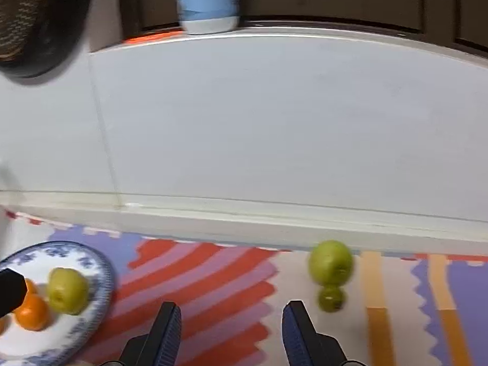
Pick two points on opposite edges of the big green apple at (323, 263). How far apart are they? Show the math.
Real size ~ 4.7 cm
Edges: (308, 263), (353, 263)
Size in the image = 353 - 308 = 45 px
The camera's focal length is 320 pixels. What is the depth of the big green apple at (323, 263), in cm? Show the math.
Distance from the camera = focal length * real size / size in the image = 320 * 4.7 / 45 = 33.4 cm
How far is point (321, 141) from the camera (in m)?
0.304
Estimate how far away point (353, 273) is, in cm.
33.5
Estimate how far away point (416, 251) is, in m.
0.332
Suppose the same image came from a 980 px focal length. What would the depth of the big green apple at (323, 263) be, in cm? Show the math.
Distance from the camera = focal length * real size / size in the image = 980 * 4.7 / 45 = 102.4 cm
